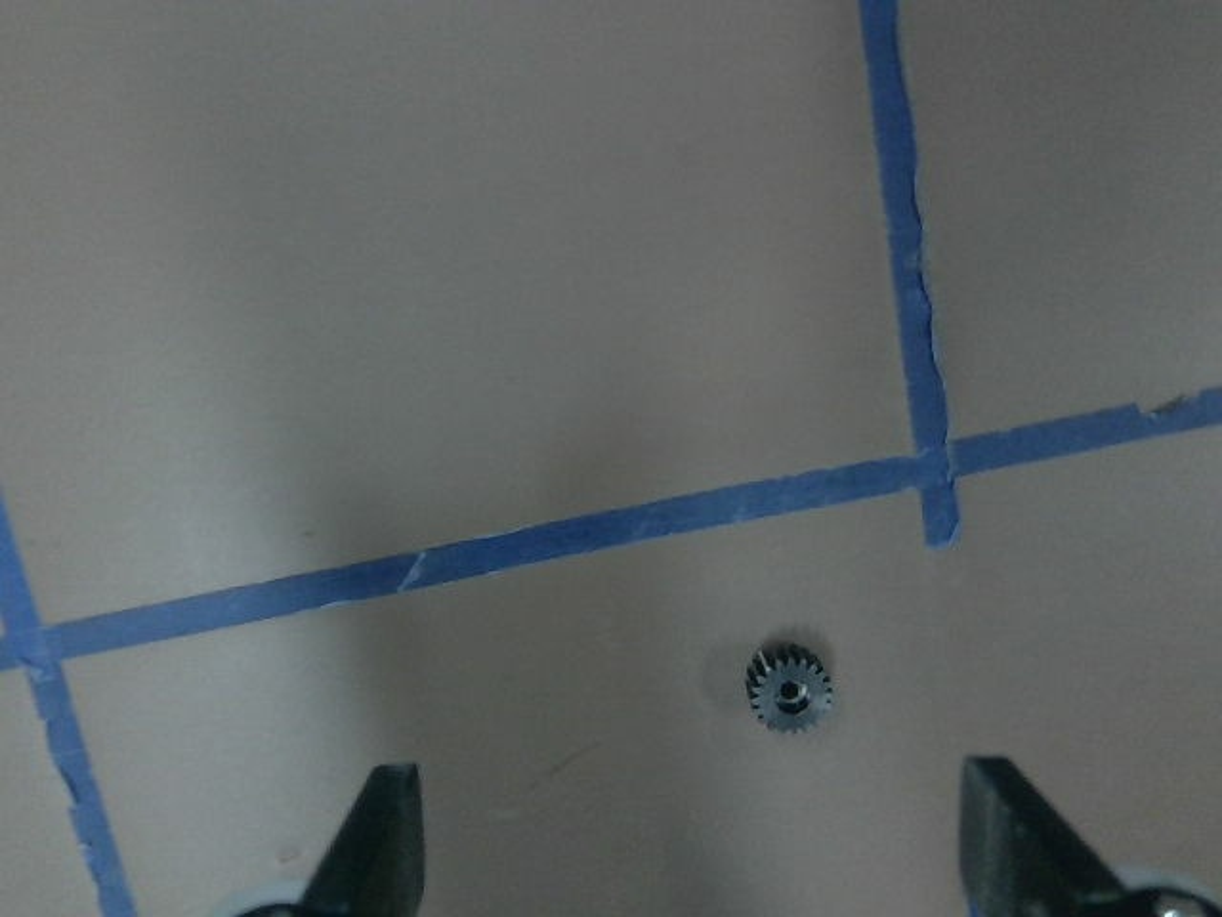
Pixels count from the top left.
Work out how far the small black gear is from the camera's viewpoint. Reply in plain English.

Roughly 23.5 cm.

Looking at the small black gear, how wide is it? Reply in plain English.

That'd be about 2.2 cm.

